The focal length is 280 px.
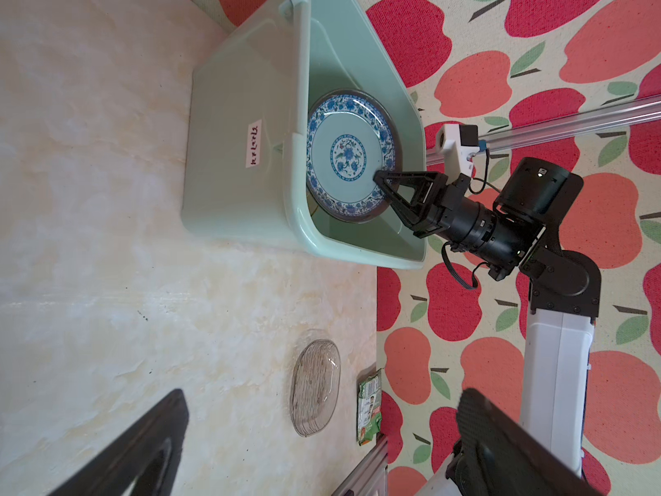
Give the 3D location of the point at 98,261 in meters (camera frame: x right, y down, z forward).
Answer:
(-0.213, 0.012, 0.248)

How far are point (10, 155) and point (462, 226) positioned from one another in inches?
17.02

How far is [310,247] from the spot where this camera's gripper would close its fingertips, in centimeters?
12.5

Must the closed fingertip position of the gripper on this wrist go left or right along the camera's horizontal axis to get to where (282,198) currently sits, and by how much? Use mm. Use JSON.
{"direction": "left", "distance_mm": 34}

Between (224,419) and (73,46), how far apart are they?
1.315ft

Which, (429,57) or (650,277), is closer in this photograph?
(429,57)

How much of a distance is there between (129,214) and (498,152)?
2.567 ft

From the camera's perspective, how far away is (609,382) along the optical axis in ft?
1.85

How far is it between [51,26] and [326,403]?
60.3 centimetres

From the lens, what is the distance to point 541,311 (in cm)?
31.8

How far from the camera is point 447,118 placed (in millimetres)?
639

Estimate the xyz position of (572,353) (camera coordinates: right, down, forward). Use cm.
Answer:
(26.1, 10.7, 30.8)

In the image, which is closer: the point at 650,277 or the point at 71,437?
the point at 71,437

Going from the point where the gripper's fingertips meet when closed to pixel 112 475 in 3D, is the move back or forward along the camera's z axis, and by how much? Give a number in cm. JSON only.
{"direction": "back", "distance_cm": 3.4}

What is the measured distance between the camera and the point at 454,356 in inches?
28.19

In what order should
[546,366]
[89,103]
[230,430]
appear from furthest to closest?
1. [230,430]
2. [546,366]
3. [89,103]

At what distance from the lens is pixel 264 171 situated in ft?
0.75

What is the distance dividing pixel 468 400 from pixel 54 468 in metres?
0.32

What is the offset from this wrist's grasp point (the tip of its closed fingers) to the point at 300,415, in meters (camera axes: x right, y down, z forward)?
(-0.049, 0.219, 0.383)

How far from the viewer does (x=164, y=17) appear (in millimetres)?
305

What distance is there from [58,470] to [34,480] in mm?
13

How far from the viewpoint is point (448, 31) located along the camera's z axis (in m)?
0.42

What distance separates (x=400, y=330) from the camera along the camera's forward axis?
0.80m

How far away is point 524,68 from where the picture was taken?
1.625ft

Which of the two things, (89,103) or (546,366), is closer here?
(89,103)

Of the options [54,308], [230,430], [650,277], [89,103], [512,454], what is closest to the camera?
[512,454]

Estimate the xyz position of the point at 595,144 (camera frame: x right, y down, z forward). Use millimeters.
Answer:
(571, -210, 610)
